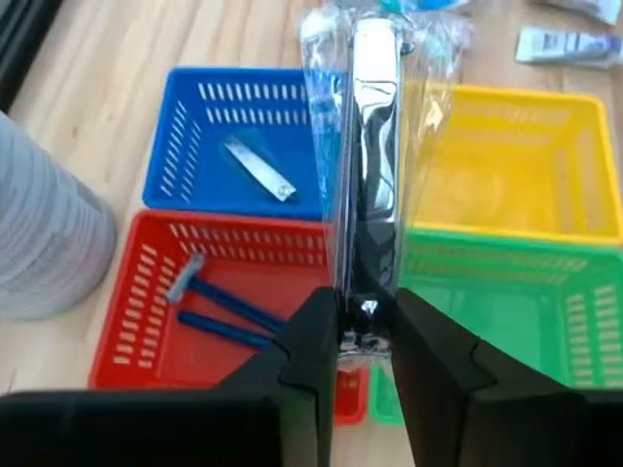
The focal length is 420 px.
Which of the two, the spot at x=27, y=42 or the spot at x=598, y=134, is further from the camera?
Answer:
The spot at x=27, y=42.
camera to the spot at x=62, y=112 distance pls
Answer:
About 36.5 cm.
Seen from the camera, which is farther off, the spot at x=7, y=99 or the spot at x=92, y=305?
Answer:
The spot at x=7, y=99.
